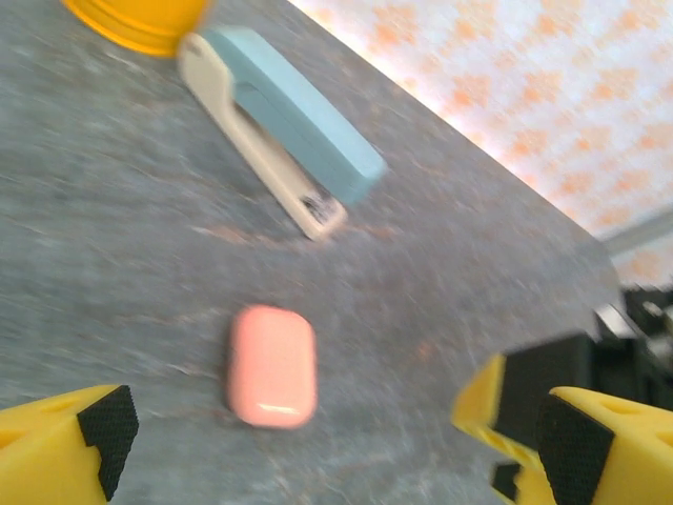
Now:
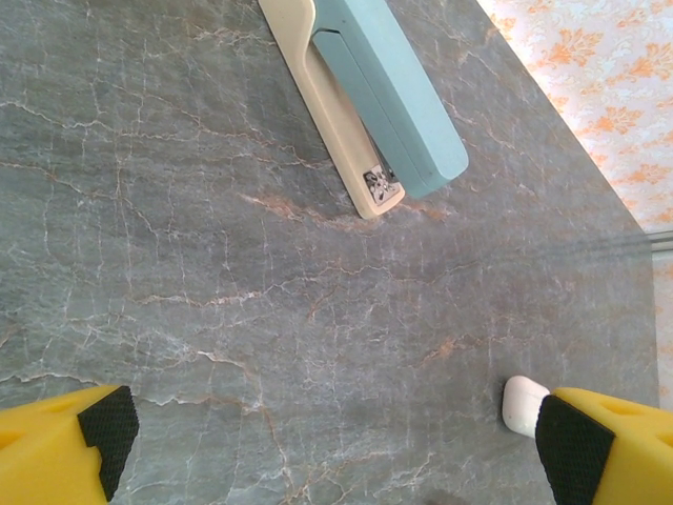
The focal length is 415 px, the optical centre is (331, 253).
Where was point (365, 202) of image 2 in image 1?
[309, 223]
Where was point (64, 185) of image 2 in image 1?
[24, 228]
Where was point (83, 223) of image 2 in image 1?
[44, 258]
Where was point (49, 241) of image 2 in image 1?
[14, 274]
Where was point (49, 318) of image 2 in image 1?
[20, 343]
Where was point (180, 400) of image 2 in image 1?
[157, 413]
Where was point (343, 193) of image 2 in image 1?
[288, 220]
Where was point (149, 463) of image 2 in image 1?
[131, 479]
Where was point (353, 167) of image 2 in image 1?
[291, 195]
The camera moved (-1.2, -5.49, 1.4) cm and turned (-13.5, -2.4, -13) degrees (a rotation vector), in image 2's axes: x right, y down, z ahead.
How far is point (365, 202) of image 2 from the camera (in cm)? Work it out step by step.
Same point in image 1: (309, 223)
Lens distortion: small
Corrected for the turn = (309, 223) rotated by (13.5, 2.4, 13) degrees = (345, 120)
Disparity in y = 120 − 202 = -82 px
Pixels from centre = 120 − 253 = -133 px
Depth = (focal length × move down − pixels from centre × move ahead) / disparity = (415 × (-5.49) − (-133) × 1.4) / (-82) = (-2278.35 − (-186.2)) / (-82) = -2092.15 / (-82) = 25.5 cm
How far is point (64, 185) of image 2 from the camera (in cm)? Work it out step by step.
Same point in image 1: (24, 228)
Lens distortion: small
Corrected for the turn = (24, 228) rotated by (13.5, 2.4, 13) degrees = (57, 59)
Disparity in y = 59 − 185 = -126 px
Pixels from centre = 59 − 253 = -194 px
Depth = (focal length × move down − pixels from centre × move ahead) / disparity = (415 × (-5.49) − (-194) × 1.4) / (-126) = (-2278.35 − (-271.6)) / (-126) = -2006.75 / (-126) = 15.9 cm
